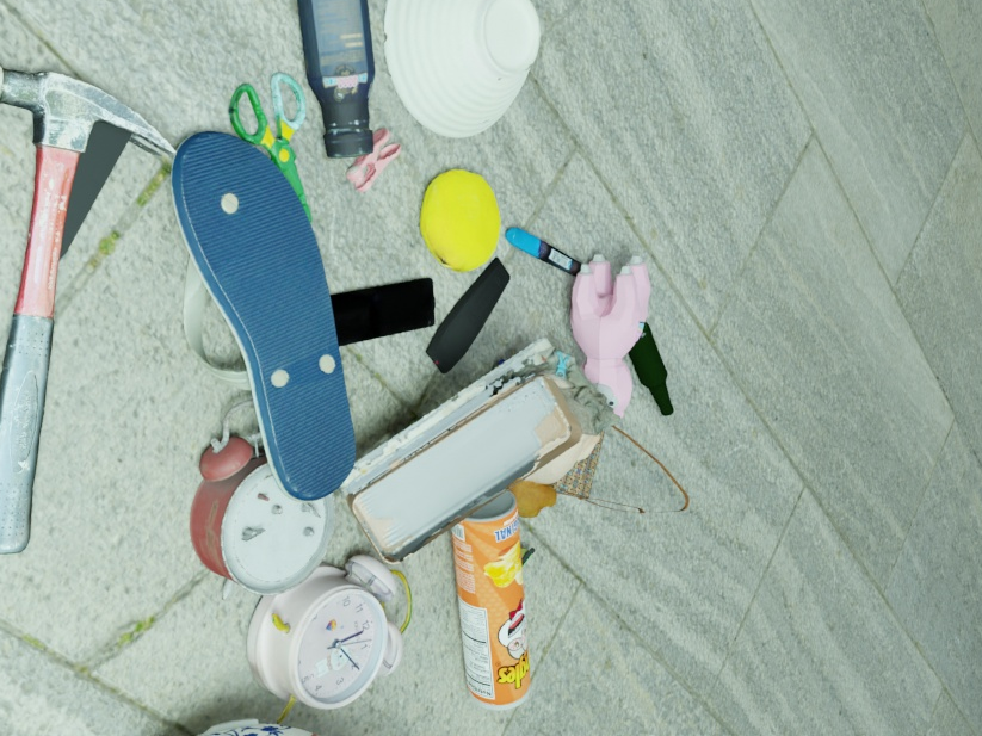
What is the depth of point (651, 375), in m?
1.192
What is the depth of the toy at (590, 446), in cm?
105.3
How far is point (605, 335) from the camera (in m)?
1.069
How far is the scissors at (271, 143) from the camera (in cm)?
88.3
